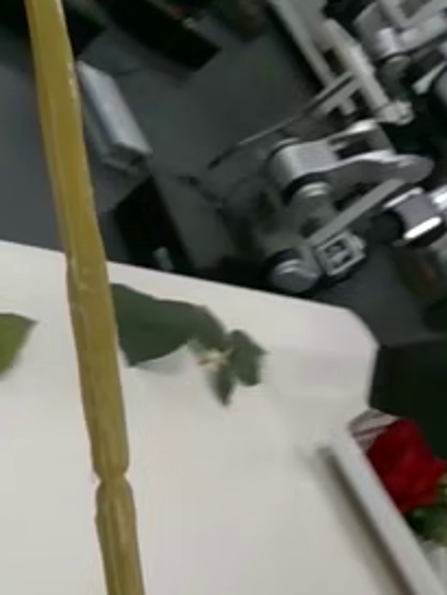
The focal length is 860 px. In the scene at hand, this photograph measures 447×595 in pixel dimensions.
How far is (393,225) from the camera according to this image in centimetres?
232.6

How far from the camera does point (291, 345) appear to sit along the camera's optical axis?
3.258 feet

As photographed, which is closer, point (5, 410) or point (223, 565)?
point (5, 410)

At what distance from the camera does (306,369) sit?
984 mm

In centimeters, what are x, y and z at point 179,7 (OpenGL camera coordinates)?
(-21.4, 139.0, -419.2)

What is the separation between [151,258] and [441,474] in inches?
70.01

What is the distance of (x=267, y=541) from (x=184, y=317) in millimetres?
199

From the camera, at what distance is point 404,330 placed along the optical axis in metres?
4.563

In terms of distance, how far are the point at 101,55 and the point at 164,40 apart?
2.304 ft

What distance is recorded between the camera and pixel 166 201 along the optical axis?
2.606 m

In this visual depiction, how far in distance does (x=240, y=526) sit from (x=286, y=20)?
6043 mm

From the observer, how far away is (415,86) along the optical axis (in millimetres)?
2647

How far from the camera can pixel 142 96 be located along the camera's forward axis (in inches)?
141.71

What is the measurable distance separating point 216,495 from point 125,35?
11.550ft

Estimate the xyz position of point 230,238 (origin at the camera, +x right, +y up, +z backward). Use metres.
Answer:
(0.019, 0.191, -2.851)

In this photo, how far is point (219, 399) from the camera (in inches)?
30.35

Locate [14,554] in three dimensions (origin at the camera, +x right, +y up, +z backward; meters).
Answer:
(-0.117, -0.144, -0.464)

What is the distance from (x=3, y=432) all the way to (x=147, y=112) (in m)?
3.098

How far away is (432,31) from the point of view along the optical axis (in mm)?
2557
